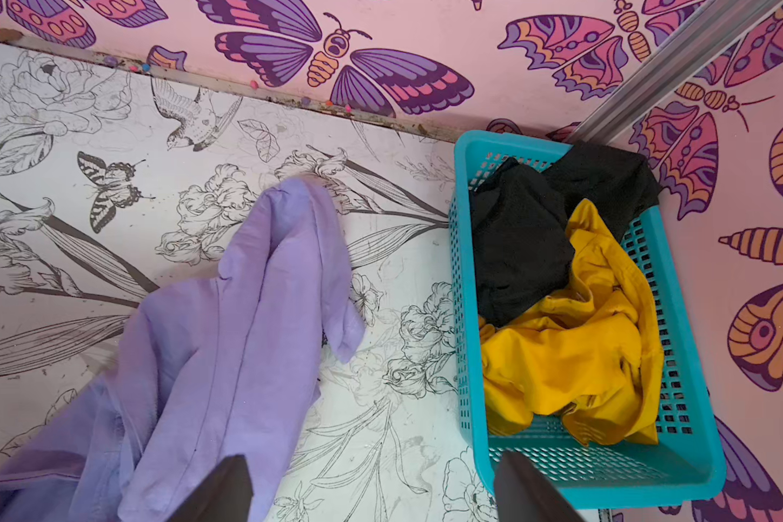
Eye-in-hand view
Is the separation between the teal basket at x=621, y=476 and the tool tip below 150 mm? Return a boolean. false
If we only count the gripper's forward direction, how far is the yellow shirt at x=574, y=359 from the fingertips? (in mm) 215 mm
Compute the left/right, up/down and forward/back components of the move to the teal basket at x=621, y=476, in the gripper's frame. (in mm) 235 mm right, 232 mm down, 168 mm forward
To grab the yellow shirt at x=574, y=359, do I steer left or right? right
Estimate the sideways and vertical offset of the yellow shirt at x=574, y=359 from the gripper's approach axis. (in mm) 190 mm right, 140 mm down
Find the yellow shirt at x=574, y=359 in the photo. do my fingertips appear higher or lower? lower
